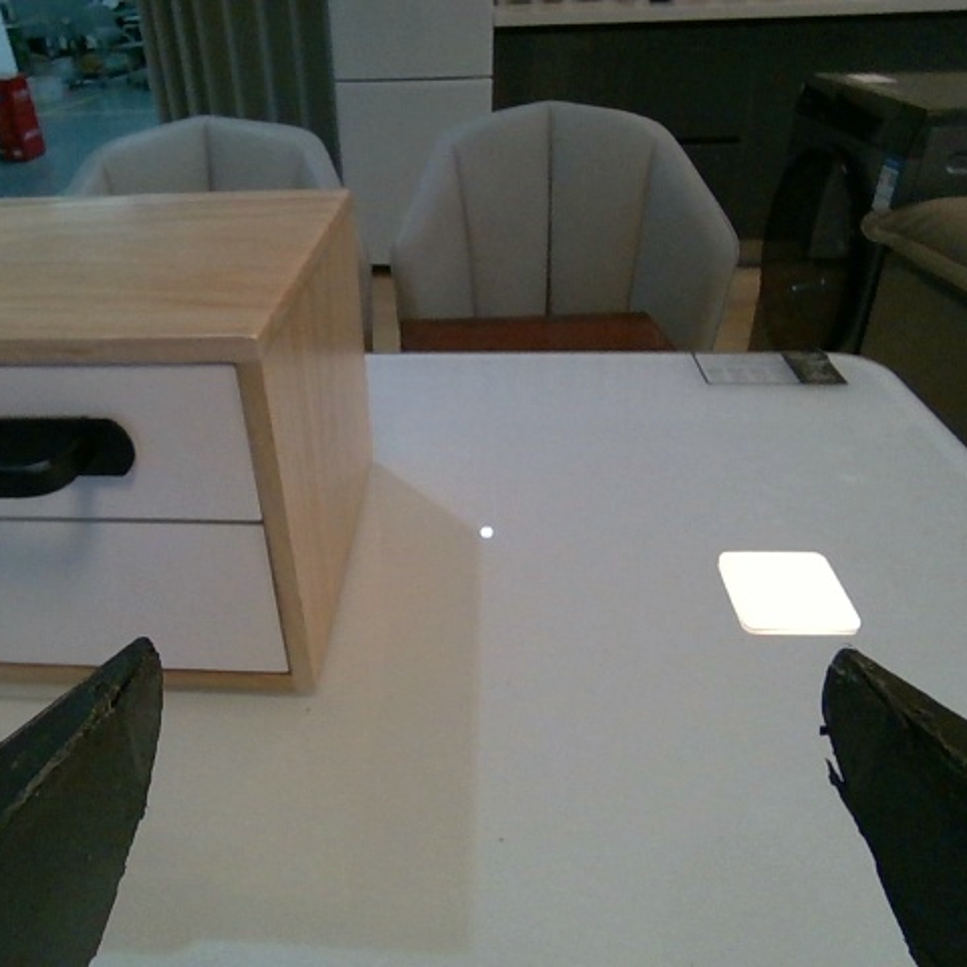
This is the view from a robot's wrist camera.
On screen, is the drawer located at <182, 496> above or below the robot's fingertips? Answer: The drawer located at <182, 496> appears above the robot's fingertips in the photo.
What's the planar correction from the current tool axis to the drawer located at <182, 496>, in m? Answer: You'd move 0.121 m left and 0.117 m down.
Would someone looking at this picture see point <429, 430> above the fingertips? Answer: Yes.
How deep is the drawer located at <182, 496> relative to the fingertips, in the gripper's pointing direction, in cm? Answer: 24.3 cm more.
